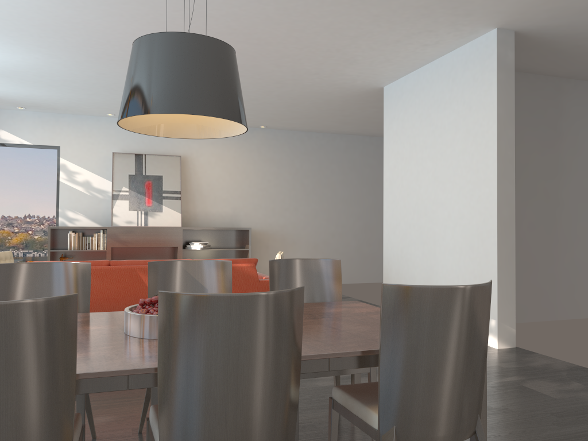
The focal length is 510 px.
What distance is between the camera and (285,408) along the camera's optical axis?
164cm

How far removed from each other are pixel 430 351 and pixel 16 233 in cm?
875

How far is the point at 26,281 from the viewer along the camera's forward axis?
2.71m

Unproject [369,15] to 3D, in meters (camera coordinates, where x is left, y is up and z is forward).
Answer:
(-0.70, 1.87, 4.75)

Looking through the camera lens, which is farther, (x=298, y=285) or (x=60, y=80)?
(x=60, y=80)

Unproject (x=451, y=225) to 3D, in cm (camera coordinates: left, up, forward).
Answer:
(-175, -11, 565)

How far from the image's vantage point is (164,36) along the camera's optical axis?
2051 millimetres

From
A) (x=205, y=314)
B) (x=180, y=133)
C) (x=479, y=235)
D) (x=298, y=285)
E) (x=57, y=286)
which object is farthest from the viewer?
(x=479, y=235)

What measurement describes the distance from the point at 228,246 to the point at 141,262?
495cm

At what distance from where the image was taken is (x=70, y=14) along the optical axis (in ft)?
15.7

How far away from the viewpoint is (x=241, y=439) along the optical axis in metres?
1.56

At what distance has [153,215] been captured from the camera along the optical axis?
9121 mm

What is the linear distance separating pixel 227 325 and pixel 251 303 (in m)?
0.10

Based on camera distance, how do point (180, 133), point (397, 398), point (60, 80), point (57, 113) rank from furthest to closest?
point (57, 113) → point (60, 80) → point (180, 133) → point (397, 398)

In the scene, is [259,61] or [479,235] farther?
[259,61]

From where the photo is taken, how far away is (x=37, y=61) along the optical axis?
20.2 feet

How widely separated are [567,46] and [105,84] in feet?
19.0

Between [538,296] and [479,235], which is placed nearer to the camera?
[479,235]

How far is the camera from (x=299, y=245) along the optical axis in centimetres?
1038

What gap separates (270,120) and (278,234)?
2303 mm

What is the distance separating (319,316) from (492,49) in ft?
12.4

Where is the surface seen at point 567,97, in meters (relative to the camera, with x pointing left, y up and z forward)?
(-3.58, 1.55, 6.67)

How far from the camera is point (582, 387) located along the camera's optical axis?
3743 mm
